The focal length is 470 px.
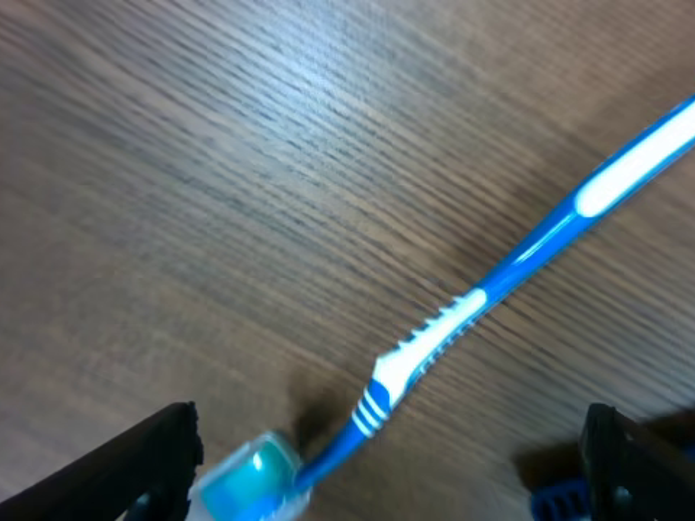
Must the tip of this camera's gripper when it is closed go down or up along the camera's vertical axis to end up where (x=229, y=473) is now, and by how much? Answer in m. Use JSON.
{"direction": "down", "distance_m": 0.028}

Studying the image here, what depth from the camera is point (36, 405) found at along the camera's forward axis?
0.160m

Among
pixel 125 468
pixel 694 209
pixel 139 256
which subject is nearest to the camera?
pixel 125 468

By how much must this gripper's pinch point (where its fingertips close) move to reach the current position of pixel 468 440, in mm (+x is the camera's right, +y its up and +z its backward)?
(28, -20, -42)

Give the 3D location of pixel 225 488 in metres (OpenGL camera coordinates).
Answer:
(-0.035, -0.066, -0.140)

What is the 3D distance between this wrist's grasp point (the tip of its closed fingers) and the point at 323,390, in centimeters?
5.0

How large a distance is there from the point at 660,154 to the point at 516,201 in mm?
36

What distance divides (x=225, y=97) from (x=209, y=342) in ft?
0.234

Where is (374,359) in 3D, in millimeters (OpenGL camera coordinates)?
(8, -29, -138)

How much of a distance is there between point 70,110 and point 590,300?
0.158 meters

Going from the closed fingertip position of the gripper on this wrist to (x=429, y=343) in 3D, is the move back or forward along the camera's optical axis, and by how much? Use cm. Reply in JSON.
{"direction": "forward", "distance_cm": 2.7}

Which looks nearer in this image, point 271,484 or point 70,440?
point 271,484

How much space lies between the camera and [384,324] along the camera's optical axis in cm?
13.6

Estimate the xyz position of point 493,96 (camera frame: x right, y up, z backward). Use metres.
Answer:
(0.039, 0.044, -0.122)

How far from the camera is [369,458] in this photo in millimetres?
143

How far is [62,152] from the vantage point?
146 millimetres

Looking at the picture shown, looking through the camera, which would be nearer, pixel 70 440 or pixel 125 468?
pixel 125 468

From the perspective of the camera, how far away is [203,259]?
143 mm

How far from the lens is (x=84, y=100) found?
14.2cm

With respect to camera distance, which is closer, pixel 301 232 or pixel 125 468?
pixel 125 468

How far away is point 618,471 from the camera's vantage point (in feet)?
0.250

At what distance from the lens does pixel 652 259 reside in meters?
0.121

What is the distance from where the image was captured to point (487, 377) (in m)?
0.133

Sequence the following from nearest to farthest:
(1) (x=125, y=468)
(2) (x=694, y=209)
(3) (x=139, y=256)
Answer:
(1) (x=125, y=468), (2) (x=694, y=209), (3) (x=139, y=256)

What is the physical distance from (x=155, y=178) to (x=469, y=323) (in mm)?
99

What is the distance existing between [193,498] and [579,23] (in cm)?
17.9
